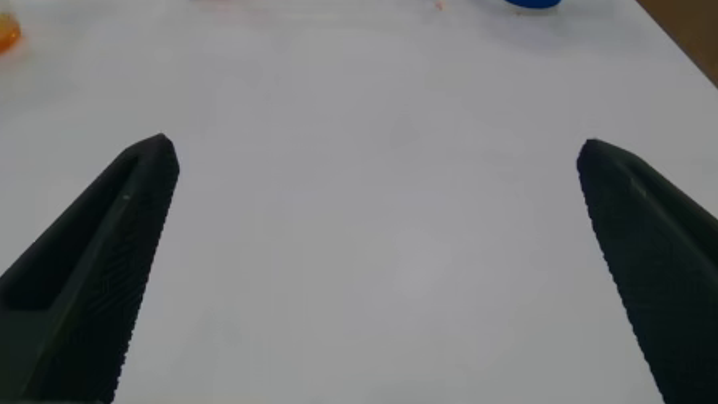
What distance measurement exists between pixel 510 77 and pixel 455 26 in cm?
8.8

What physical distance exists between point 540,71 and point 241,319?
30.5cm

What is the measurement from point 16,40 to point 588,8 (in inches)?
20.35

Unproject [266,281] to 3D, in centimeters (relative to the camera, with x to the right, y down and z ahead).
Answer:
(-4.8, 4.1, 27.0)

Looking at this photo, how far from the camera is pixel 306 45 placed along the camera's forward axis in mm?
432

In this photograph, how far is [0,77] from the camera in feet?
1.26

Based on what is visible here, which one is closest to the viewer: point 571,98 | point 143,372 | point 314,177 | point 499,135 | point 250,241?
point 143,372

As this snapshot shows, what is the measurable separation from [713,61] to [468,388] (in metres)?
2.09

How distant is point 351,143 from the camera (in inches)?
13.66

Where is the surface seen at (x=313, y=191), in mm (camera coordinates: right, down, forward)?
(-28, -7, 315)

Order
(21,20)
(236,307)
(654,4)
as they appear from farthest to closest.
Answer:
(654,4) → (21,20) → (236,307)

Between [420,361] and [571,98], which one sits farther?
[571,98]

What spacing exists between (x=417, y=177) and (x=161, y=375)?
18.2 centimetres

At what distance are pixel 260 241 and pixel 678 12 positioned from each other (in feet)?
7.88

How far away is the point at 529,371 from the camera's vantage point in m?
0.24

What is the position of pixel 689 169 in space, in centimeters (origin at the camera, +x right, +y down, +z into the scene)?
(21.3, -2.1, 34.0)

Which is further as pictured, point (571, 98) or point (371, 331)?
point (571, 98)

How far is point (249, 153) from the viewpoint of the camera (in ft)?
1.10

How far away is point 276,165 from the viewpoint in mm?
329

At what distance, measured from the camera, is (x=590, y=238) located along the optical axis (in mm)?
297

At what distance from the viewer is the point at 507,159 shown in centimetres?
34.1

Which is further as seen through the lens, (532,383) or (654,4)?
(654,4)

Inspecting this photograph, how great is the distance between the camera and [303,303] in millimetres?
262
